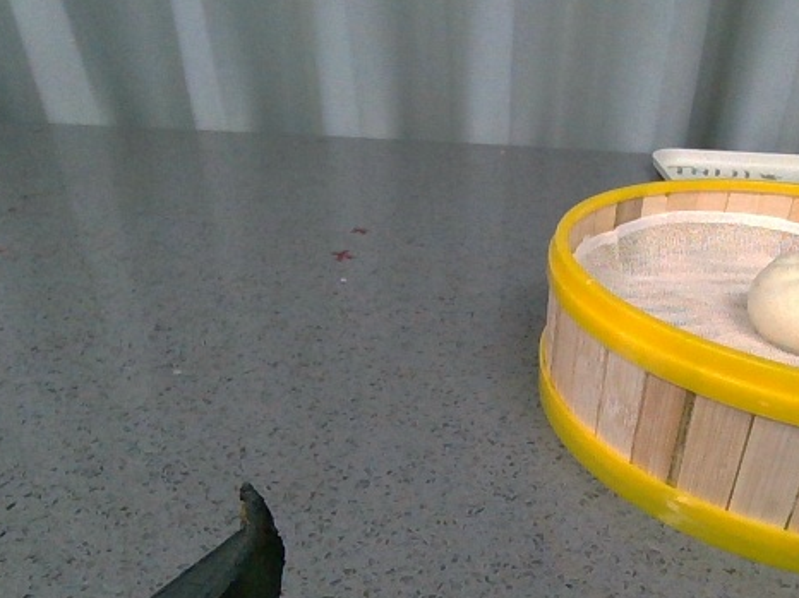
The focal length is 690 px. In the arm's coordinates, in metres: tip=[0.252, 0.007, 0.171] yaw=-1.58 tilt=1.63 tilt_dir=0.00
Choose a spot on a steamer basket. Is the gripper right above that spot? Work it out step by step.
Steamer basket: pixel (724, 448)
Spot straight below the gripper: below the picture
Error right in the picture ≈ 0.059 m
Error up in the picture ≈ 0.096 m
Picture right, in the arm's axes = (cos(yaw), sin(yaw)) = (cos(-1.58), sin(-1.58)) = (-0.009, -1.000)
Picture up, in the arm's axes = (-sin(yaw), cos(yaw)) = (1.000, -0.009)
Move = error right × picture right + error up × picture up = 0.059 × (-0.009, -1.000) + 0.096 × (1.000, -0.009) = (0.095, -0.060) m
Target = tip + move = (0.252, 0.007) + (0.095, -0.060) = (0.347, -0.053) m
Length of the move = √(0.095² + (-0.060)²) = 0.112 m
Lined up (within 0.02 m)? 0.112 ≥ 0.02, so no
